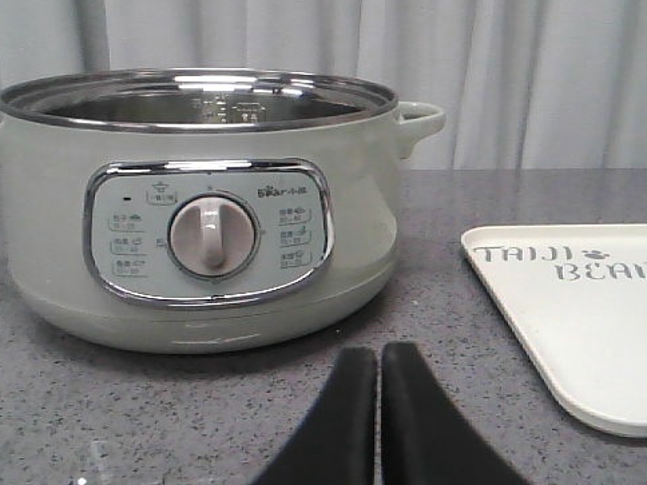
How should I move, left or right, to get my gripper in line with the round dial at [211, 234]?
From what I can see, left.
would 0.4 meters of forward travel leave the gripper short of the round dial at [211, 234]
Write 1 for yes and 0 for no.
0
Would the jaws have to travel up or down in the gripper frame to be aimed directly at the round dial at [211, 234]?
You'd move down.
